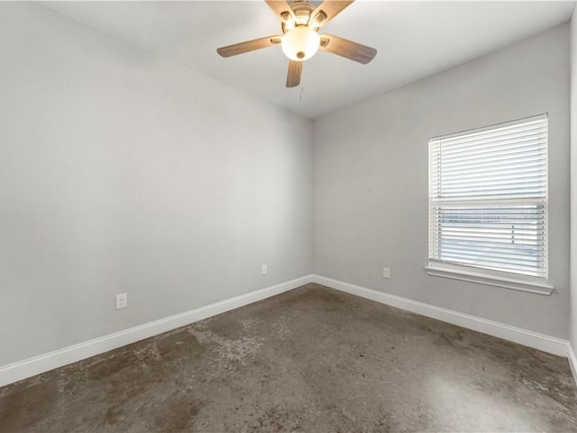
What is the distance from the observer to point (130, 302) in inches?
79.0

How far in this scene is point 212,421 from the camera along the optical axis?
127 cm

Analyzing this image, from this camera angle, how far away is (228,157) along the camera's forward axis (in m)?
2.70

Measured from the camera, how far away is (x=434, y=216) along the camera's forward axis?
8.46ft

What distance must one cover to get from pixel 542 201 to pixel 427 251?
0.97 meters

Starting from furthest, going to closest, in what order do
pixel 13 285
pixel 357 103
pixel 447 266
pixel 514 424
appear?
pixel 357 103
pixel 447 266
pixel 13 285
pixel 514 424

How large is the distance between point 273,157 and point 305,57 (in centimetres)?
175

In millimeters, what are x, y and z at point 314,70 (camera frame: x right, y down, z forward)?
(261, -1489, 2441)

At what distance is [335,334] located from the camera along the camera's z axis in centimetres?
220

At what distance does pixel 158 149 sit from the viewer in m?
2.17

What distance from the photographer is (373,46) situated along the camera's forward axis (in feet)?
6.88

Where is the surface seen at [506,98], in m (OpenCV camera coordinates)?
(1.87, -1.01, 2.11)

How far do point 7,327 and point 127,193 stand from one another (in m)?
1.14

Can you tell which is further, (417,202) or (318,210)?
(318,210)

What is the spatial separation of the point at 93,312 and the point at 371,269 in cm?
286

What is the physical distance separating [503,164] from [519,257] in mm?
807

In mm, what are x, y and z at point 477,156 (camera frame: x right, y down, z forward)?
(1769, -563, 2302)

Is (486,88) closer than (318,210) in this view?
Yes

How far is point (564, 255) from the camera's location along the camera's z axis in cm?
188

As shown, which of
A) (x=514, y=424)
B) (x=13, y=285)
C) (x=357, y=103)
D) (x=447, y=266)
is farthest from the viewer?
(x=357, y=103)

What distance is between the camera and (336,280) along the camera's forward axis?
11.3 feet

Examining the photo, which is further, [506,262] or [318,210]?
[318,210]

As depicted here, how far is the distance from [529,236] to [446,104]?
142 centimetres
